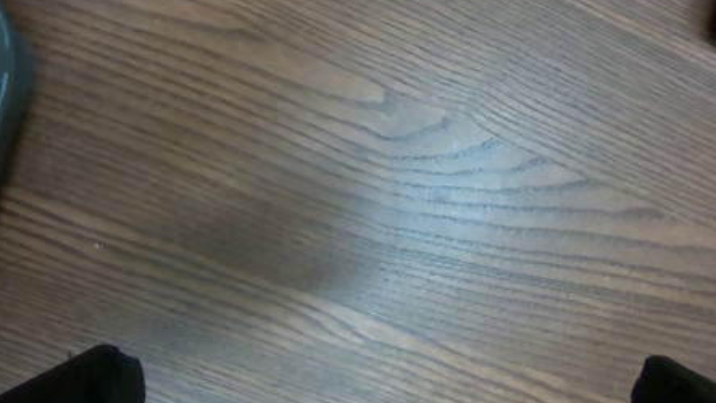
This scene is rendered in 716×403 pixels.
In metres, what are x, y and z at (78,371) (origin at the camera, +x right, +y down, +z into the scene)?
(-0.044, 0.027, 0.084)

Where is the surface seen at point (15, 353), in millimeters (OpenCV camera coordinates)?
(-181, 80, 284)

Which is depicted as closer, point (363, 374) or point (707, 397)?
point (707, 397)

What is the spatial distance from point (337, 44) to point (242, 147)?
77 millimetres

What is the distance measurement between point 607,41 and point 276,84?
19.5cm

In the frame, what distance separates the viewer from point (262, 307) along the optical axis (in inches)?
11.56

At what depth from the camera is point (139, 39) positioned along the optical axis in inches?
10.94

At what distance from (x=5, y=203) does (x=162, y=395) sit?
0.130 m

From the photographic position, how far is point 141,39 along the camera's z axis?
278 millimetres

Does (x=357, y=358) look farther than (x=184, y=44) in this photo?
Yes

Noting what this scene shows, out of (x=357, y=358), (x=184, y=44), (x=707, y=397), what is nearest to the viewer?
(x=707, y=397)

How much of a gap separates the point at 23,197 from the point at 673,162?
1.209 feet

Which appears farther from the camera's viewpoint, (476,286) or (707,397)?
(476,286)

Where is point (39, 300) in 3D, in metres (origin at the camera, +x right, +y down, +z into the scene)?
(-0.168, 0.052, 0.283)

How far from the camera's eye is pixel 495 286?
0.305 metres

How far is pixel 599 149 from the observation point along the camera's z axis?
1.000 ft

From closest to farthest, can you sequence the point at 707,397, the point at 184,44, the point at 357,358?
the point at 707,397 → the point at 184,44 → the point at 357,358

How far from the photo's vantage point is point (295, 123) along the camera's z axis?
0.946 ft

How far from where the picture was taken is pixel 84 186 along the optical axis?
281mm

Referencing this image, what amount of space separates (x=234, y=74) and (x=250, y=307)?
0.127 metres

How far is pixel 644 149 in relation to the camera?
30.8cm

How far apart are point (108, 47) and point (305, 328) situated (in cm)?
18.3

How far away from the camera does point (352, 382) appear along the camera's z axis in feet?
0.989
